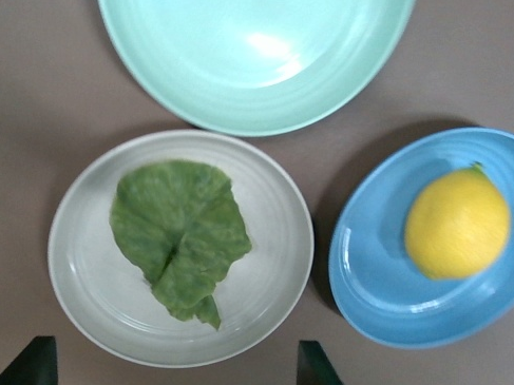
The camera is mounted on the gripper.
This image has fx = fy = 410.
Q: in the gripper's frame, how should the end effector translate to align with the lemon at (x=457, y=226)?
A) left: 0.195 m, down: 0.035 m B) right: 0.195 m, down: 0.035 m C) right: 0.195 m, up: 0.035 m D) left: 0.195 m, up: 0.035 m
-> C
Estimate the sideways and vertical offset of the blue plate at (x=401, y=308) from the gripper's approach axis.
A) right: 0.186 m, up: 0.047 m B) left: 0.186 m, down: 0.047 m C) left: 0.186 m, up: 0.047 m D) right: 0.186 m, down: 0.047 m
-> D
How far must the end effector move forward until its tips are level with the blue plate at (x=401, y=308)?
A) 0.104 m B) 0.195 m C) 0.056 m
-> B
